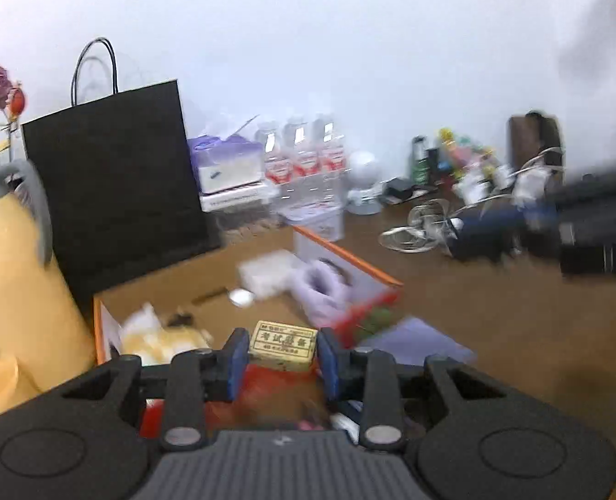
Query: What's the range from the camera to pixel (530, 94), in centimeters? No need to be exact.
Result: 101 centimeters
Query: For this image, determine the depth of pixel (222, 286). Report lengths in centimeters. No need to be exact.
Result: 50 centimeters
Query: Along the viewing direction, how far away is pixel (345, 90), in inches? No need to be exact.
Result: 26 inches
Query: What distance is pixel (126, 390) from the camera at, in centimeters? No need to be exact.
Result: 7 centimeters
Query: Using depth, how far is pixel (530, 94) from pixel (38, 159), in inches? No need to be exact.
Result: 58 inches
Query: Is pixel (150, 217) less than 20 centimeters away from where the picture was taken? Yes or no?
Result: no
